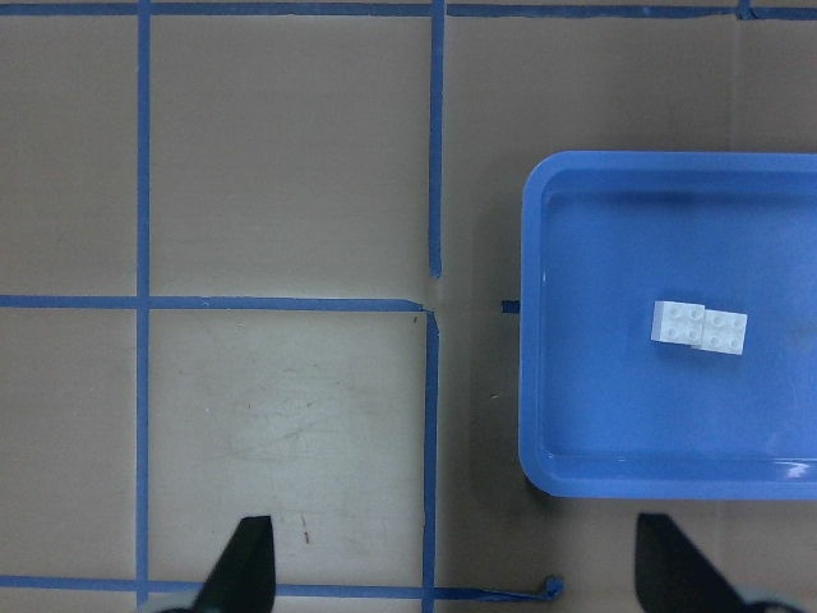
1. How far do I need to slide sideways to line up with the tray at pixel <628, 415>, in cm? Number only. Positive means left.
-16.3
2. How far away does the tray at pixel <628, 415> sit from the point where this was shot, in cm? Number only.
48.5
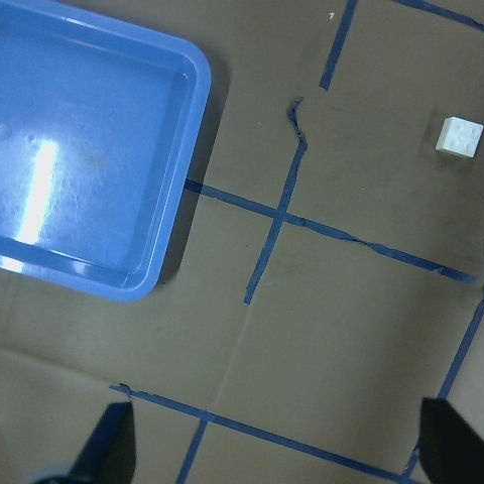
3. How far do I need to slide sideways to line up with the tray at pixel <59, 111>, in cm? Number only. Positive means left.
19.8
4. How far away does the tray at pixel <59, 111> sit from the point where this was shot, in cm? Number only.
48.1
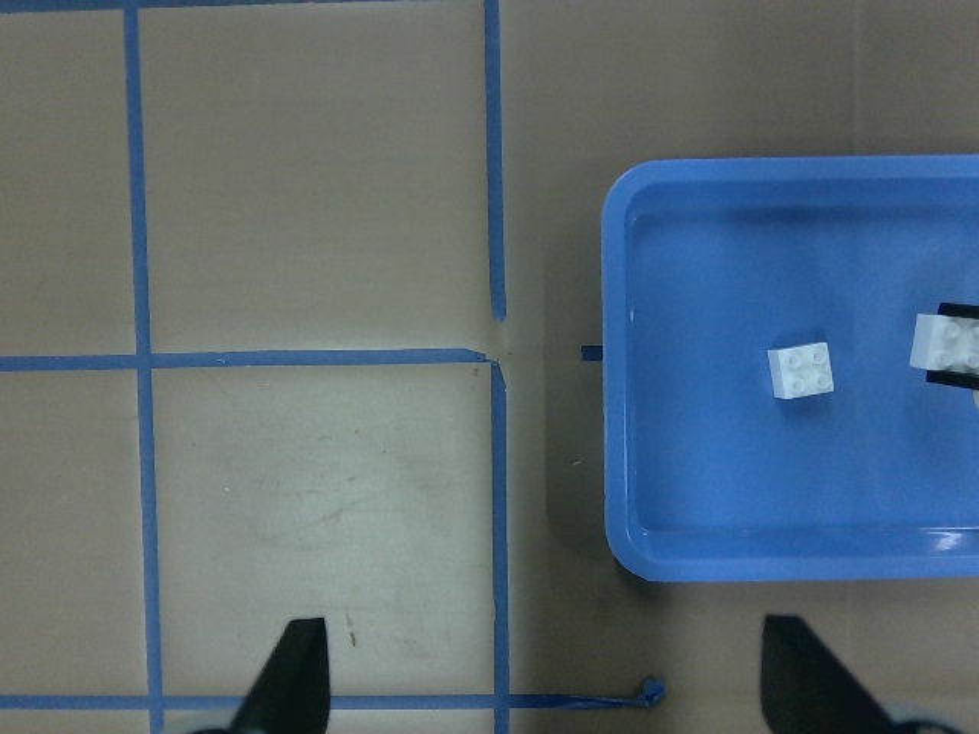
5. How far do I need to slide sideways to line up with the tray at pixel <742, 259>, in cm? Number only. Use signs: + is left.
-15.1
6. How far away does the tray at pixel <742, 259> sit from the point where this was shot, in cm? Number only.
47.2
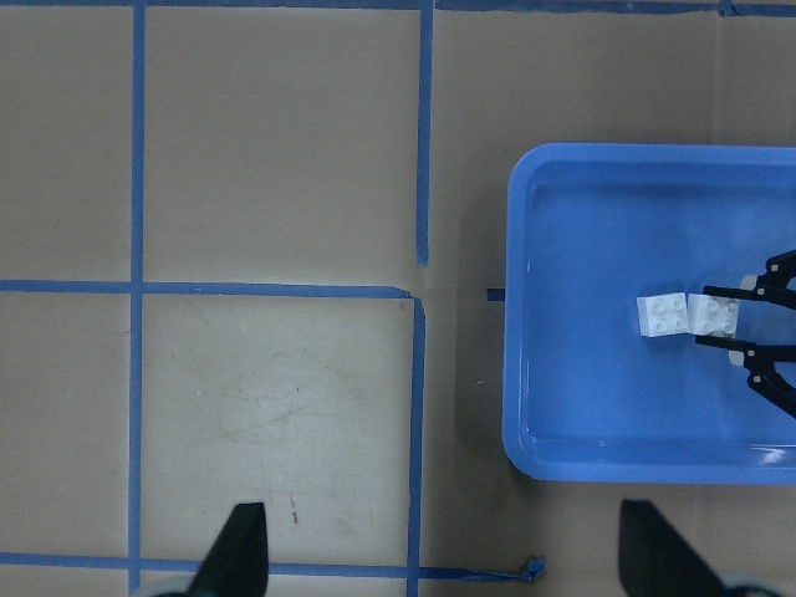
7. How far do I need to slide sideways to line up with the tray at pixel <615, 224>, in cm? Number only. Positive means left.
-16.2
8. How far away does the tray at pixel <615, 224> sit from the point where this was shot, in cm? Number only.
47.9
